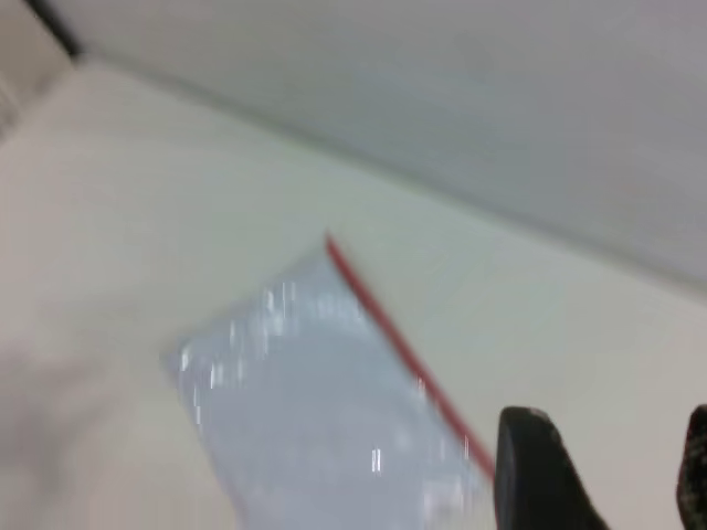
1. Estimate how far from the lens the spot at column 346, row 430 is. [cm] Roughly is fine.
Approximately 53cm
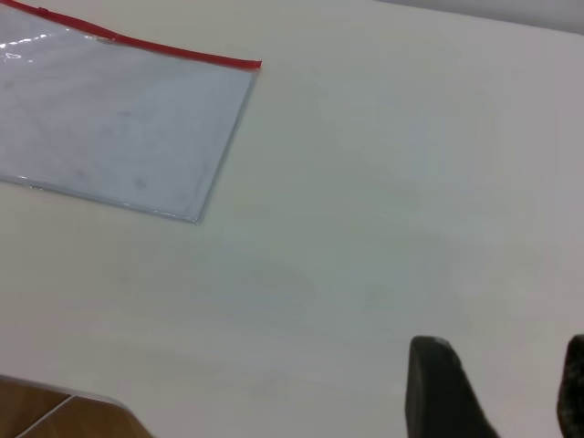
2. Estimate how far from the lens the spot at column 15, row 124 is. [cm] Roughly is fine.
Approximately 60cm
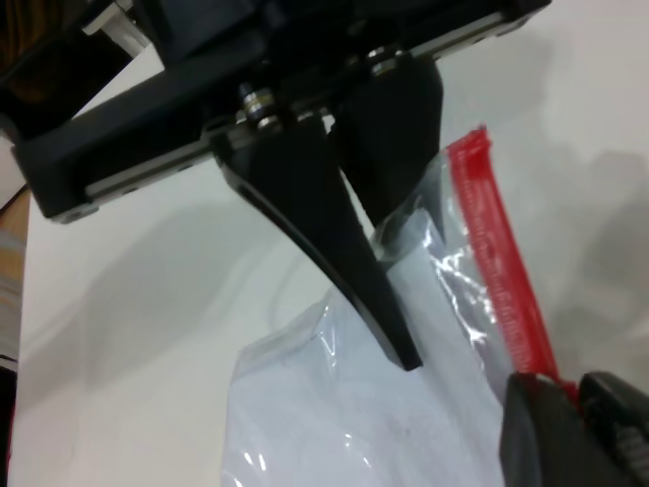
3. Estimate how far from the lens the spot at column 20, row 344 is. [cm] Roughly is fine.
Approximately 49cm
